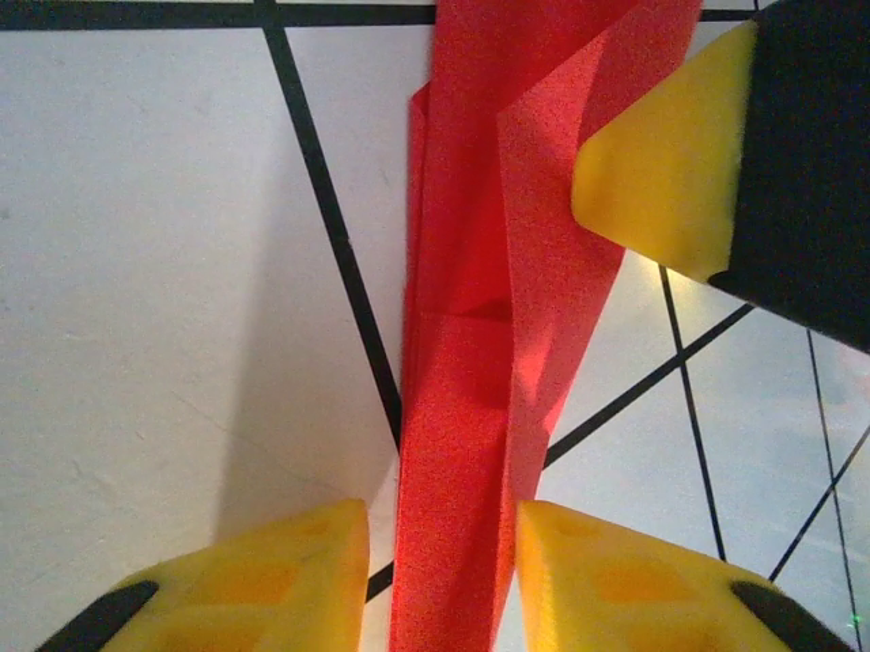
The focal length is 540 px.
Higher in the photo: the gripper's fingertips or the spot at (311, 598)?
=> The gripper's fingertips.
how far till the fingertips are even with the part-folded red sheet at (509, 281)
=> Approx. 0.036 m.
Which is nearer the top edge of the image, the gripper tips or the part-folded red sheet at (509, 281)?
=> The part-folded red sheet at (509, 281).
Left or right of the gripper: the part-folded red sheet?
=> Right.
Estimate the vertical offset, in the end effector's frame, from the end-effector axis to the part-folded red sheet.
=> Up by 0.031 m.
